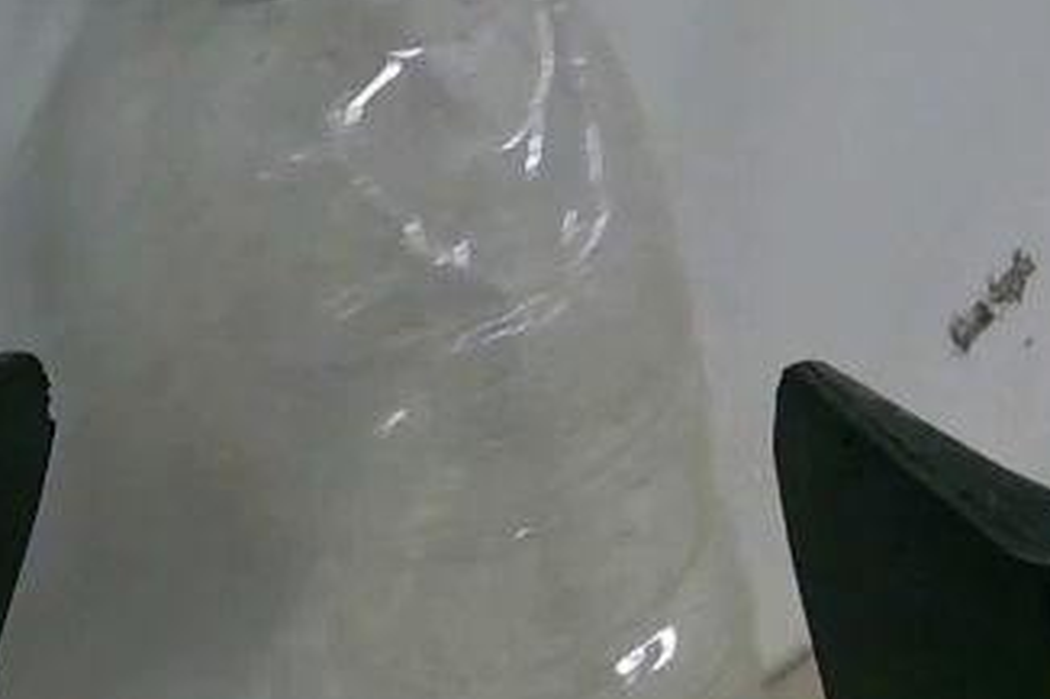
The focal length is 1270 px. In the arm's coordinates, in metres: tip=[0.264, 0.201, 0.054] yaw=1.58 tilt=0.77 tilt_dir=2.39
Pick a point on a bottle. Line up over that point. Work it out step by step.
Bottle: at (378, 297)
Where the gripper would land: (250, 271)
Offset right in the image ≈ 0.020 m
Offset up in the image ≈ -0.009 m
Image right, in the arm's axes = (cos(yaw), sin(yaw)) = (cos(1.58), sin(1.58)) = (-0.009, 1.000)
Image up, in the arm's axes = (-sin(yaw), cos(yaw)) = (-1.000, -0.009)
Move = offset right × image right + offset up × image up = 0.020 × (-0.009, 1.000) + (-0.009) × (-1.000, -0.009) = (0.009, 0.020) m
Goal = tip + move = (0.264, 0.201) + (0.009, 0.020) = (0.273, 0.221) m
Length of the move = √(0.009² + 0.020²) = 0.022 m
Lined up to begin with (within 0.02 m)? 0.022 ≥ 0.02, so no
